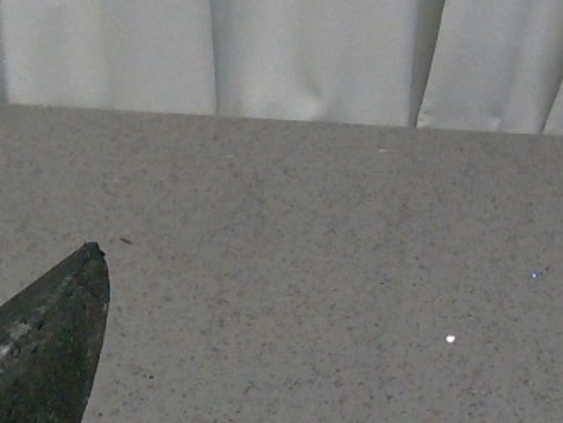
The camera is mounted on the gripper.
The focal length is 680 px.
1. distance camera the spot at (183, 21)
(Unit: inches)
23.5 inches.
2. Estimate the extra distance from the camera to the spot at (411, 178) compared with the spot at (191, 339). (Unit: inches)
Something like 5.5 inches.
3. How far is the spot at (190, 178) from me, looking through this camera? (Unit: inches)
The spot at (190, 178) sits about 22.7 inches away.
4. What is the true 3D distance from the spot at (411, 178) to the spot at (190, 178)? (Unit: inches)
The distance is about 7.5 inches.
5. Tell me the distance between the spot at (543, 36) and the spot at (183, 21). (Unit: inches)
Approximately 12.8 inches.
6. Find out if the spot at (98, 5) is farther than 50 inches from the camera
no
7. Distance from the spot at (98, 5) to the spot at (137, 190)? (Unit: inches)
Around 6.9 inches, point to point.
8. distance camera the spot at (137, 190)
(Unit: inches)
The depth is 22.2 inches.
